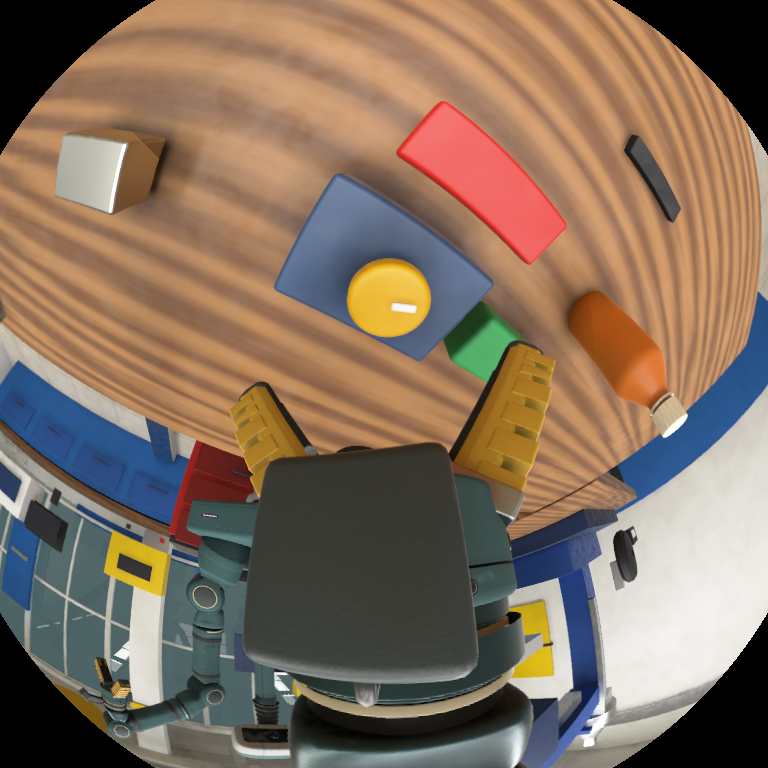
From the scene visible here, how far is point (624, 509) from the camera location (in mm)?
1994

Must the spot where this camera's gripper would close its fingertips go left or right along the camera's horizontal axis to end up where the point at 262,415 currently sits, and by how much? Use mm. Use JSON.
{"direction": "left", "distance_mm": 53}

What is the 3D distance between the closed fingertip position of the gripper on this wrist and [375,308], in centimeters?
4.5

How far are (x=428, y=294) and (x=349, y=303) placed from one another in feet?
0.145

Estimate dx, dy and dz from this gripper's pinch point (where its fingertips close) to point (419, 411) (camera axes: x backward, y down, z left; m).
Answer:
(-0.233, 0.038, -0.047)

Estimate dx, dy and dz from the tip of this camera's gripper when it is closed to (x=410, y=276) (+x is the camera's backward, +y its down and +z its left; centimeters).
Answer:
(-0.3, -5.6, -1.2)

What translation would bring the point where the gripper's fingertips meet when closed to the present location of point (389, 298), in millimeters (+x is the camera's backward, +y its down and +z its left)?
(-12, -46, -1)

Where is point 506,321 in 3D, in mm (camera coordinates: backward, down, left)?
(-255, -65, -127)

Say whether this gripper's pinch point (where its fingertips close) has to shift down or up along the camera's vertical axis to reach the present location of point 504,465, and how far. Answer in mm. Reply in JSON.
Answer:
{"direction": "down", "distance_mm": 27}

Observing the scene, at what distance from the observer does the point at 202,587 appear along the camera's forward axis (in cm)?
45.4

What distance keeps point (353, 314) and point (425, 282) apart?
0.145 ft

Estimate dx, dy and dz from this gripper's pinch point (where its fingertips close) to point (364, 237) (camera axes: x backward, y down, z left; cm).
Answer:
(-1.5, -8.8, 1.3)

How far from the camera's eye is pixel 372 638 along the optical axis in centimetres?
2.1

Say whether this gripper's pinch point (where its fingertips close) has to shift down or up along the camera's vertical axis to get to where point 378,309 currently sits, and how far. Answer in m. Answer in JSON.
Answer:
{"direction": "up", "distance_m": 0.041}

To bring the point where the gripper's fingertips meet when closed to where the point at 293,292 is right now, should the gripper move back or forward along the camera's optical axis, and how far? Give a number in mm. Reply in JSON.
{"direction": "forward", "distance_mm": 38}

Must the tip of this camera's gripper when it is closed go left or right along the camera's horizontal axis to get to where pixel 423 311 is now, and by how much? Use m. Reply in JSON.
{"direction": "right", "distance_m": 0.021}

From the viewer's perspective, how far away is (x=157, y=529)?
1.660 m

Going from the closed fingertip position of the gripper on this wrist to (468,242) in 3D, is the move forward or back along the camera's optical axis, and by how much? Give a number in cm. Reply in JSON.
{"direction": "forward", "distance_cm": 7.2}

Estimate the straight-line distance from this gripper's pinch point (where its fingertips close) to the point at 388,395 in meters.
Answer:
0.207

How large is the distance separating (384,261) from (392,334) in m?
0.045
